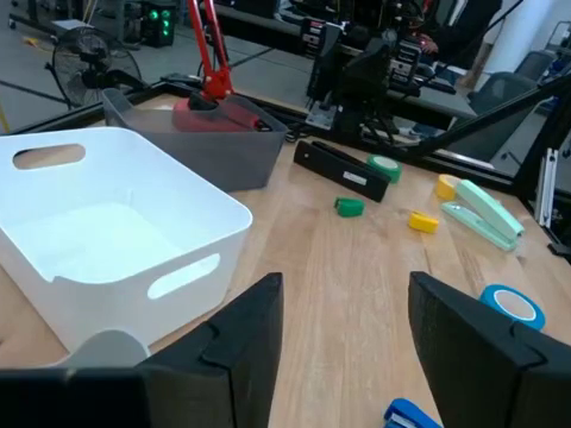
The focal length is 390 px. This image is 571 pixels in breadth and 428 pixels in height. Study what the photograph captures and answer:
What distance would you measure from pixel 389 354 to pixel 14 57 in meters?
4.11

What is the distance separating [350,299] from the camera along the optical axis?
14.46 inches

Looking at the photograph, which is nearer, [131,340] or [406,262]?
[131,340]

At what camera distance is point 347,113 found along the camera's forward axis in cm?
73.6

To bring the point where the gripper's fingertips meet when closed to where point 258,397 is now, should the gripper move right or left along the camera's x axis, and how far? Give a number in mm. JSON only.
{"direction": "left", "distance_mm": 22}

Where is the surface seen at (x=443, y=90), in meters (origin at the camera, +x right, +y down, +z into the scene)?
(0.483, -0.377, 1.153)

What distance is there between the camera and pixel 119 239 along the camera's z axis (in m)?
0.37

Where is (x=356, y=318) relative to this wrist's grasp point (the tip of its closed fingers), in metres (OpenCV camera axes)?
(0.048, 0.075, 0.238)

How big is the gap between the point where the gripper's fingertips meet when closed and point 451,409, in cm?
4.1

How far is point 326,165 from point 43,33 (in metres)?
4.52

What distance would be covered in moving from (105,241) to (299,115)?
20.45 inches

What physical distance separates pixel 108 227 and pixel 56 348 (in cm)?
14.1

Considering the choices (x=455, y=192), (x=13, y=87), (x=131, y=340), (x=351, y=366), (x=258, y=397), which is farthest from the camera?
(x=13, y=87)

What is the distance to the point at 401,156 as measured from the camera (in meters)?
0.74

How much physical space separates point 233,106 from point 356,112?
9.91 inches

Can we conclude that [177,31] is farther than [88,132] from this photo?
Yes

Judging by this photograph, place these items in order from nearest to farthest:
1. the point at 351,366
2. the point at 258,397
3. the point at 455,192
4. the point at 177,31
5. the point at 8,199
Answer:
the point at 258,397 → the point at 351,366 → the point at 8,199 → the point at 455,192 → the point at 177,31

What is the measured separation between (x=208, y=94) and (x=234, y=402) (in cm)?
63.4

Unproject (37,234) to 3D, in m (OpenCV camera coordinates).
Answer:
(-0.219, 0.019, 0.351)

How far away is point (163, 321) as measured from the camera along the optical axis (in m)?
0.28

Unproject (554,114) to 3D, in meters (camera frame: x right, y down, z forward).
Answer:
(0.482, -0.178, 0.657)

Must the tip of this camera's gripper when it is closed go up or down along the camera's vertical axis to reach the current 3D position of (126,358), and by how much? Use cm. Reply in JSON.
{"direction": "down", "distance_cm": 4.6}

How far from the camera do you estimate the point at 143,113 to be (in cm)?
50.5

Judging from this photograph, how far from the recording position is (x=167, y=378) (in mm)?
41

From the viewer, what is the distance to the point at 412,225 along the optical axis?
20.40 inches

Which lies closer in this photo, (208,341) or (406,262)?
(208,341)

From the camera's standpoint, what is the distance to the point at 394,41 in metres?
0.54
